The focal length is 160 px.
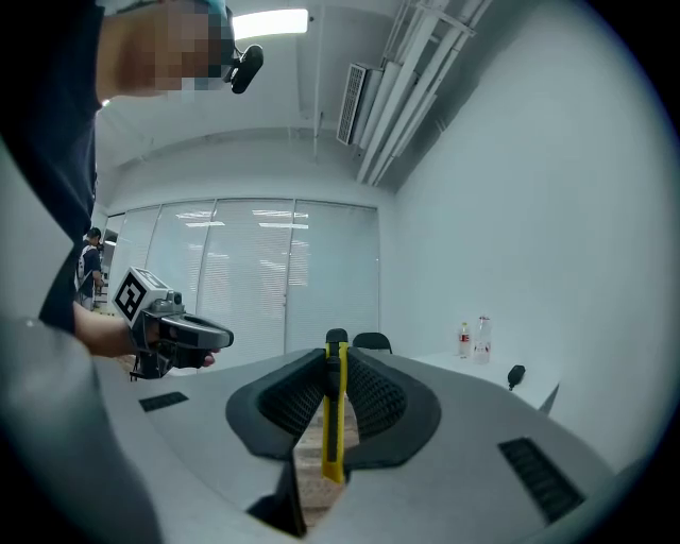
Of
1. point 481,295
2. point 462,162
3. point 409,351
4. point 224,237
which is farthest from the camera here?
point 224,237

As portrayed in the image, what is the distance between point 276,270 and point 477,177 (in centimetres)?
213.8

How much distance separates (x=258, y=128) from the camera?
6.257 feet

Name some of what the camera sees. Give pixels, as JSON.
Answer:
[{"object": "utility knife", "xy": [335, 420]}]

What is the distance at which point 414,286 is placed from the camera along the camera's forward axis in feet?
5.526

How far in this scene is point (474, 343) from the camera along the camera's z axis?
86.3 centimetres

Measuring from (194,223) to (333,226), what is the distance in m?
1.969

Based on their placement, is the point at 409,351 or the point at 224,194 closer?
the point at 409,351

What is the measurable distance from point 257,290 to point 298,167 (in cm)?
185.7

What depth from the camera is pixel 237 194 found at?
1.905 m

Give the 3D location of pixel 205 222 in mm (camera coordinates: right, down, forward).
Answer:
(-1853, -637, 1786)

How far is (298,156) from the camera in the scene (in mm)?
2182

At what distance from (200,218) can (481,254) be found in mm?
3138

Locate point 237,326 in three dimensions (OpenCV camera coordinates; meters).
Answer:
(-1.196, 0.675, 1.626)

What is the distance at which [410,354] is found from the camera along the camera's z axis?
157.2cm

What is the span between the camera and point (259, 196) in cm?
195.1

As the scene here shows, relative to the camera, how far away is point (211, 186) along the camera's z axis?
1865mm

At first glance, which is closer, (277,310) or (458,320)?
(458,320)
